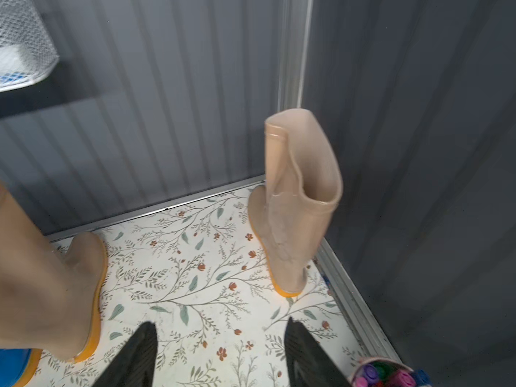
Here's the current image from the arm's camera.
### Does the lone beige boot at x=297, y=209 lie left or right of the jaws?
That's right.

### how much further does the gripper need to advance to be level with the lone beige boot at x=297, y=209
Still 6.7 inches.

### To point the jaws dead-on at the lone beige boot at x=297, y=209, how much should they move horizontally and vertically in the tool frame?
You'd move 3.1 inches right and 1.7 inches down.

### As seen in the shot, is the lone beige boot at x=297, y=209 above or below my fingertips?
The lone beige boot at x=297, y=209 appears above the fingertips in the shot.

